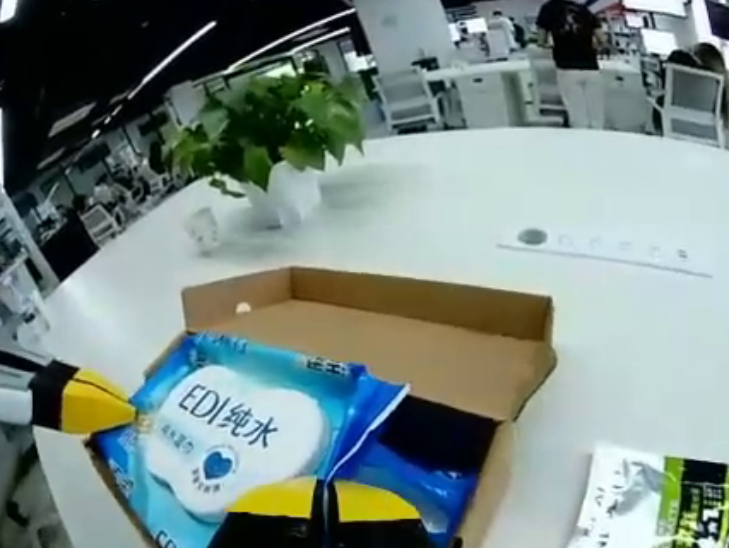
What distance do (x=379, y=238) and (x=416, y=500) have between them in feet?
1.36

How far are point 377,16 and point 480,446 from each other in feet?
19.27

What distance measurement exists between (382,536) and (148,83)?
6.66 m

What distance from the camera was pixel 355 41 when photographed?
499.6cm

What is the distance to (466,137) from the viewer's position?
0.89 m

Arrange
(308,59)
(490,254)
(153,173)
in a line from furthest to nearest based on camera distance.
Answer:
(308,59) > (153,173) > (490,254)

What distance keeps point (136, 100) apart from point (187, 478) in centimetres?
663.5

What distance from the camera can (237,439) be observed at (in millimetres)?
137

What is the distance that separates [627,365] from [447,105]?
10.808ft

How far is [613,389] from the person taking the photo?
0.23 m

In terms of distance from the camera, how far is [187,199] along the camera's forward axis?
1.36 m

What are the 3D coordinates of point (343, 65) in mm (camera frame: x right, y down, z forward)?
(-255, -3440, 5274)

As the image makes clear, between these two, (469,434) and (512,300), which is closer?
(469,434)

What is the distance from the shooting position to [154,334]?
1.655 feet

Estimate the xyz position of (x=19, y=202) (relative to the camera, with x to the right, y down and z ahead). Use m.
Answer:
(-5.240, -1.309, 3.633)

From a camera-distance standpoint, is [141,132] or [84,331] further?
[141,132]

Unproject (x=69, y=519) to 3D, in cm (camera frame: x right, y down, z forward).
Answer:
(-32.2, 26.8, 22.9)

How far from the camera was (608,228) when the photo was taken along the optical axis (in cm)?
40.4

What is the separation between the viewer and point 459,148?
82.8cm

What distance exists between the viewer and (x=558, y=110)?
2.40 meters

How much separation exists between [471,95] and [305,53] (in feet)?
12.54

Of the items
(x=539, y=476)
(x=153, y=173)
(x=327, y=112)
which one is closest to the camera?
(x=539, y=476)

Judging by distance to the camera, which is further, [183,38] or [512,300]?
[183,38]
